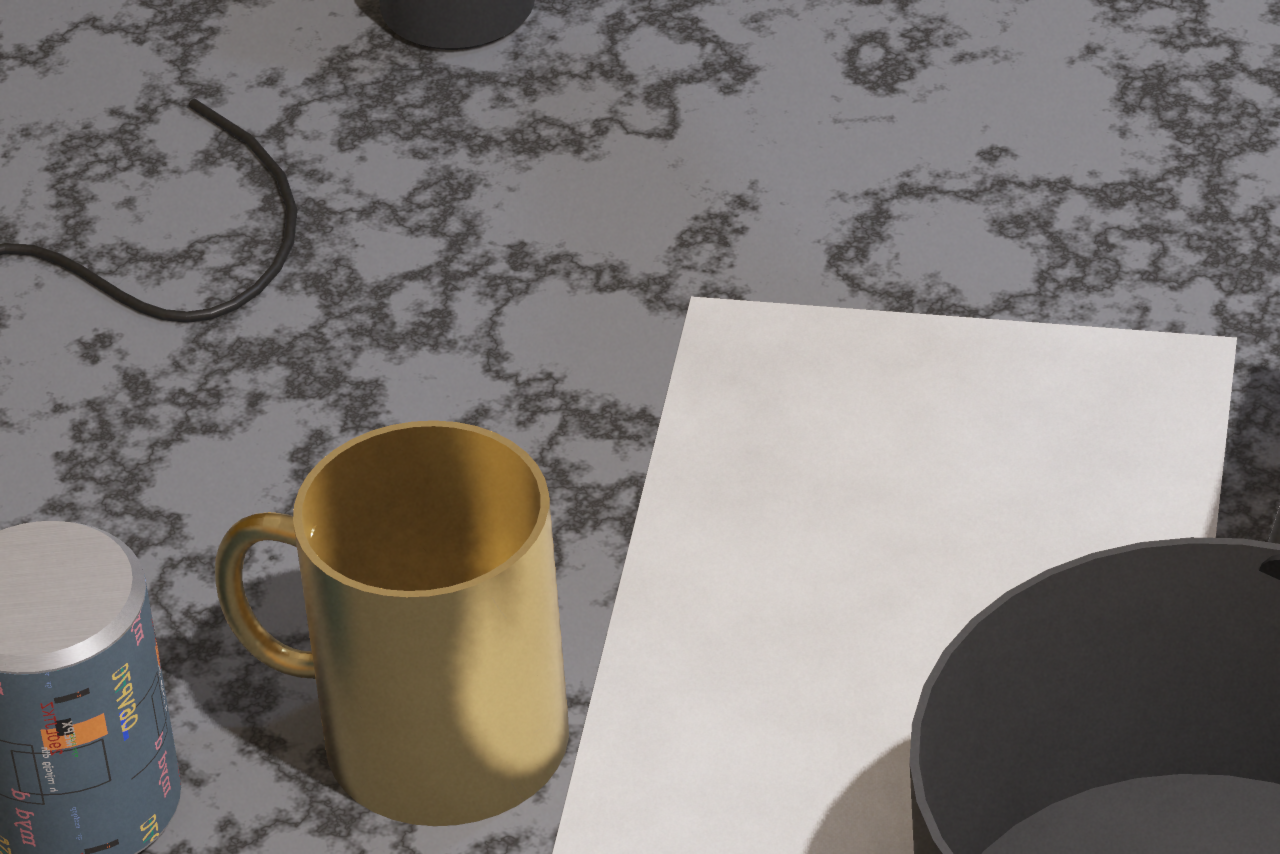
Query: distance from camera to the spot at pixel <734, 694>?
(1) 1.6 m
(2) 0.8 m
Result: 1
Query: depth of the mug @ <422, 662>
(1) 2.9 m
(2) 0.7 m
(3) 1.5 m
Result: 3
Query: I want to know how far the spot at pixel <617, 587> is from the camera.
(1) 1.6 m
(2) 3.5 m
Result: 1
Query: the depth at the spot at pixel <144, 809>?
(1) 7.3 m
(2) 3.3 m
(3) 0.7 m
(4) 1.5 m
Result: 4
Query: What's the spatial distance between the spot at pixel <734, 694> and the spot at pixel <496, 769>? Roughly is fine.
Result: 0.1 m
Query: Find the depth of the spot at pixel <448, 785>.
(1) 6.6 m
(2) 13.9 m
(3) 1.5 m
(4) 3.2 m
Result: 3
